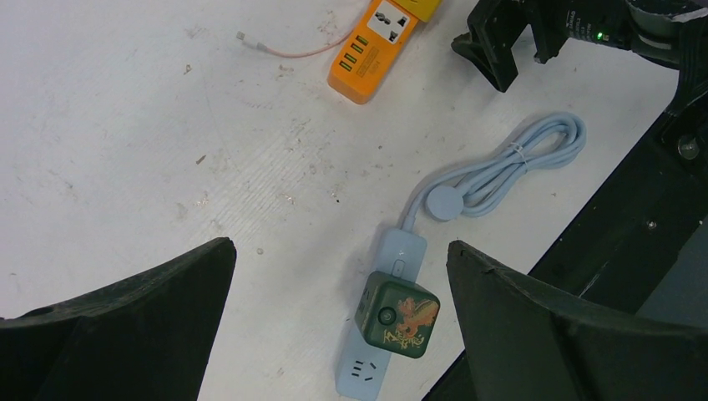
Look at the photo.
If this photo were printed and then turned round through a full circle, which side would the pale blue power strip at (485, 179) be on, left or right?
right
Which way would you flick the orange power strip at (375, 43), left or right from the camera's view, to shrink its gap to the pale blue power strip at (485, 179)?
right
